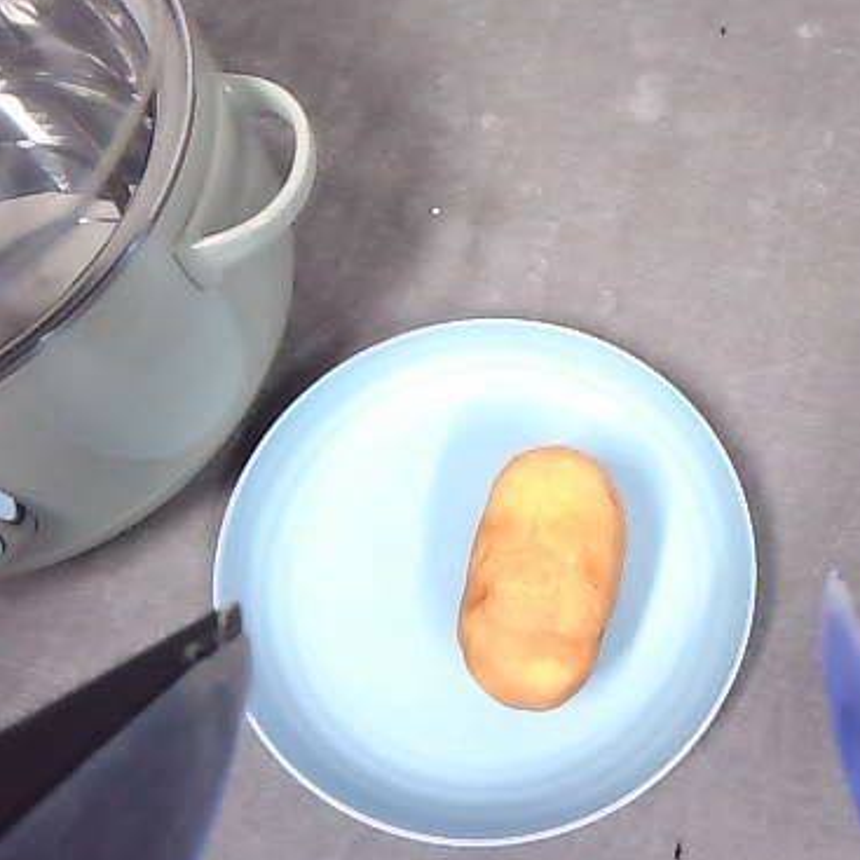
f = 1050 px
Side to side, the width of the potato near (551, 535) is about 2.0 in.
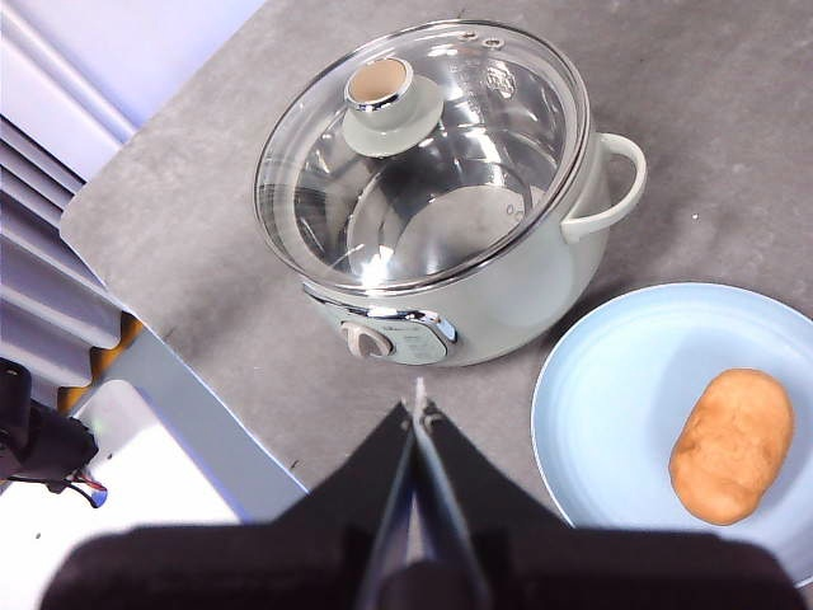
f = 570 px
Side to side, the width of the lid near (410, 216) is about 9.5 in.
